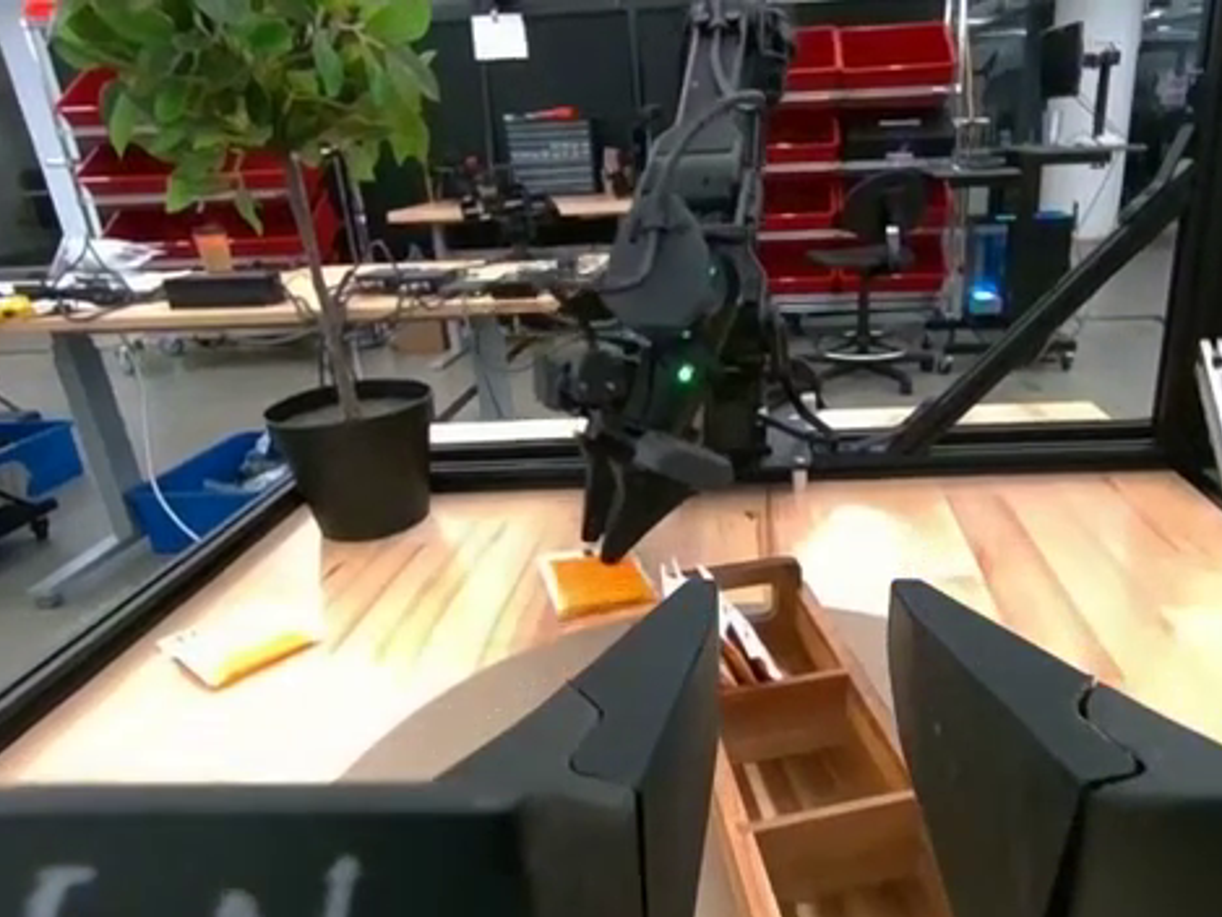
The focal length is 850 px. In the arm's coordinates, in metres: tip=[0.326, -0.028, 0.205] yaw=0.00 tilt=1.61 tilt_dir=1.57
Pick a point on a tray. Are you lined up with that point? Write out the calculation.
Tray: pixel (848, 824)
Spot straight below the gripper: below the image
Gap right in the image ≈ 0.027 m
Gap up in the image ≈ 0.146 m
Image right, in the arm's axes = (cos(yaw), sin(yaw)) = (cos(0.00), sin(0.00)) = (1.000, 0.000)
Image up, in the arm's axes = (-sin(yaw), cos(yaw)) = (0.000, 1.000)
Move = gap right × image right + gap up × image up = 0.027 × (1.000, 0.000) + 0.146 × (0.000, 1.000) = (0.027, 0.146) m
Target = tip + move = (0.326, -0.028) + (0.027, 0.146) = (0.353, 0.118) m
Length of the move = √(0.027² + 0.146²) = 0.148 m
Lined up (within 0.02 m)? 0.148 ≥ 0.02, so no
